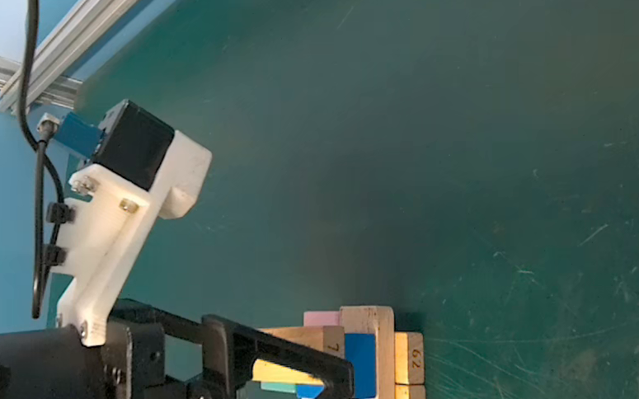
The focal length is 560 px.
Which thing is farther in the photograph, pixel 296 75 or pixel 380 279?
pixel 296 75

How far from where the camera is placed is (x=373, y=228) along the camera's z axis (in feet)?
1.138

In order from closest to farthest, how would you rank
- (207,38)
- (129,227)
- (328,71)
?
(129,227)
(328,71)
(207,38)

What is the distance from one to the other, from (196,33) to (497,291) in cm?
41.5

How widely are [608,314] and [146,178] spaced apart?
0.652 feet

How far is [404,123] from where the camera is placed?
1.121 feet

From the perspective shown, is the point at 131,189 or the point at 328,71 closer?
the point at 131,189

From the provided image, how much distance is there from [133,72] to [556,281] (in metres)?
0.569

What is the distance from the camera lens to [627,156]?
0.802 feet

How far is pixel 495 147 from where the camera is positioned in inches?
11.51

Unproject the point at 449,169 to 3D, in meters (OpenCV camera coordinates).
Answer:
(0.073, -0.017, 0.312)

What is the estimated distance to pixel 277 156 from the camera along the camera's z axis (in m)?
0.430

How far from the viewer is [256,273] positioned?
427mm

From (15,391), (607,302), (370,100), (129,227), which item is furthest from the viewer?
(370,100)

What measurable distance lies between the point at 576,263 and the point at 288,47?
27.8cm

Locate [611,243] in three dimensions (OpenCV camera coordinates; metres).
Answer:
(0.126, 0.017, 0.244)

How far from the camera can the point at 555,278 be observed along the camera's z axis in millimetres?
260

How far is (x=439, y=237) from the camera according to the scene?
1.016 feet

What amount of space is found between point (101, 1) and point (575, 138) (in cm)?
47.1

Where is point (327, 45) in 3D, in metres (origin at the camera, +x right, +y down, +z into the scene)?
(0.006, -0.108, 0.408)

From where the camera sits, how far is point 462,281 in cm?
29.5

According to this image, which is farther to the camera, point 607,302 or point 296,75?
point 296,75
